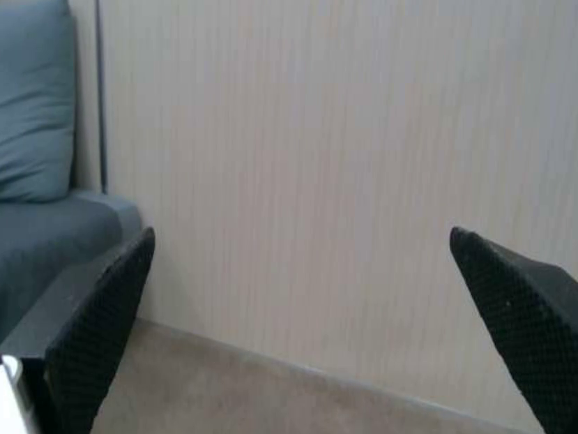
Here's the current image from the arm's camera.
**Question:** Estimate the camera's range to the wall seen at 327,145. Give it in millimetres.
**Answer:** 750

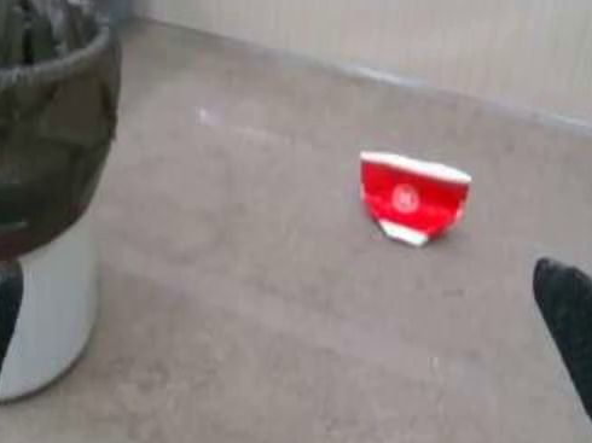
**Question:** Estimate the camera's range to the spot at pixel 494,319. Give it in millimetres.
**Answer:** 716

